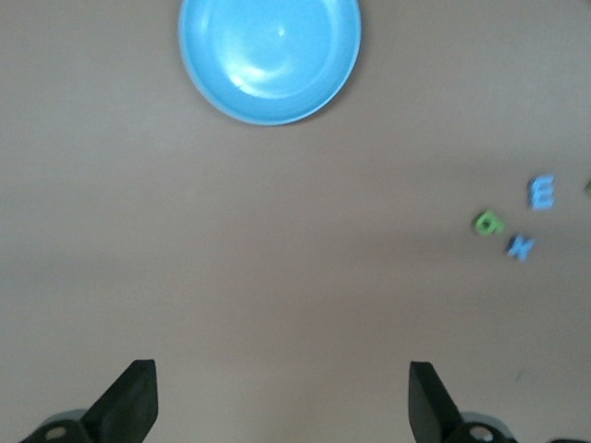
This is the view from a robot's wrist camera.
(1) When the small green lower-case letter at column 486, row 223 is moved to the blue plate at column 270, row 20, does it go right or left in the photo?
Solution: Left
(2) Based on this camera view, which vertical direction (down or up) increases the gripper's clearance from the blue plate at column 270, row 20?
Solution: Down
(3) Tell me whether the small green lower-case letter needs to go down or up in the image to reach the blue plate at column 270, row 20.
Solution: Up
